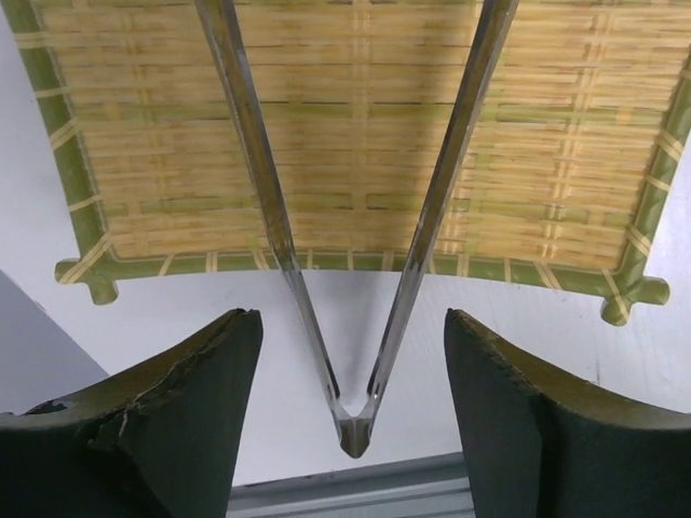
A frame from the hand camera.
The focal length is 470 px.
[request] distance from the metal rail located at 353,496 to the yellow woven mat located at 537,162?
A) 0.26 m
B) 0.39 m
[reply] A
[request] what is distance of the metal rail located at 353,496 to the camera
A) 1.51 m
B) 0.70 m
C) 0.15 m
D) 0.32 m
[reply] D
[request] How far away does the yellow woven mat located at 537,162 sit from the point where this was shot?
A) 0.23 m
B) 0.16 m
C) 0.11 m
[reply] B
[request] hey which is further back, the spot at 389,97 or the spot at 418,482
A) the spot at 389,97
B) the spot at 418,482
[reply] B
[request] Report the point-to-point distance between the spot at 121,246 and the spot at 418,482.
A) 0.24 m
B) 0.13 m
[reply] A
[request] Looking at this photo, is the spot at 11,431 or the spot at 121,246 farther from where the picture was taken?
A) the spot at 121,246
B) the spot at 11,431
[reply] A
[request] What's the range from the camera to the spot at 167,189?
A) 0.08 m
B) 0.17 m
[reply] B
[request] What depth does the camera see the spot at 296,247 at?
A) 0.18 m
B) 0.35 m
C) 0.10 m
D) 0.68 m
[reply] A
